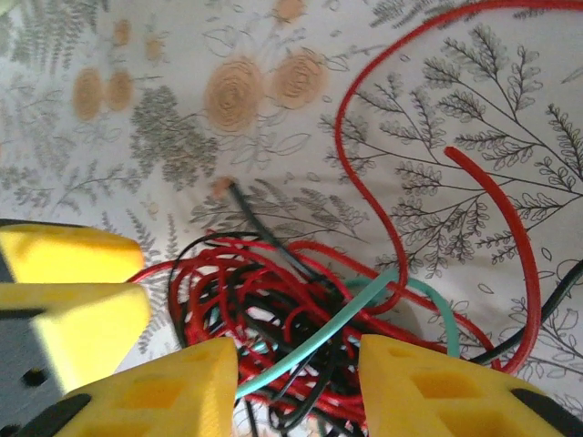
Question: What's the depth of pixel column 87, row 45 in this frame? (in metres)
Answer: Maybe 0.267 metres.

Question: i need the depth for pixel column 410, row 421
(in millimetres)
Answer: Looks like 57 millimetres.

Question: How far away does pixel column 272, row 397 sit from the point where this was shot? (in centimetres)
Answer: Approximately 13.2 centimetres.

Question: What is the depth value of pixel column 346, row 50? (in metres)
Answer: 0.161 metres or so.

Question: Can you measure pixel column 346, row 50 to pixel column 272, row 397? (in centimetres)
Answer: Around 14.9 centimetres, point to point.

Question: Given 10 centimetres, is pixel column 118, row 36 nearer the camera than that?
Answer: nope

